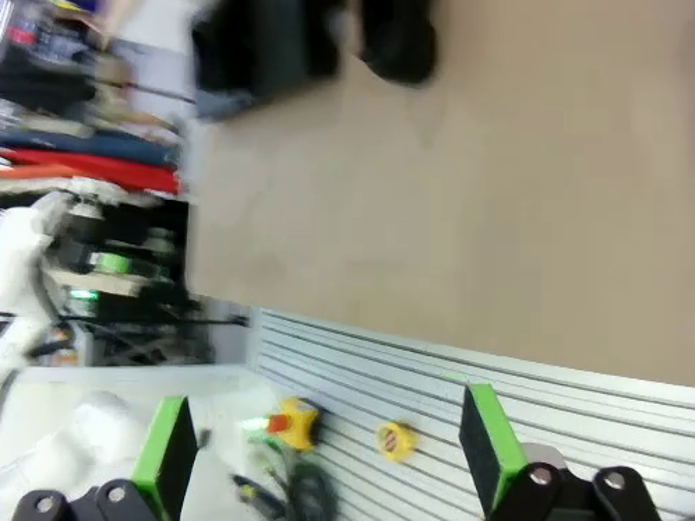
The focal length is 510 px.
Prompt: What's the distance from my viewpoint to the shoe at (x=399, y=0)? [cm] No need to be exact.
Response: 52

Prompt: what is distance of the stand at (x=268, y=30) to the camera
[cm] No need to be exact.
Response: 74

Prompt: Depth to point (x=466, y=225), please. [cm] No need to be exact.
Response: 53

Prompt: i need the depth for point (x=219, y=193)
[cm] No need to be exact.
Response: 102

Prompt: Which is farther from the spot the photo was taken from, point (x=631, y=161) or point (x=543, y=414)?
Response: point (x=543, y=414)

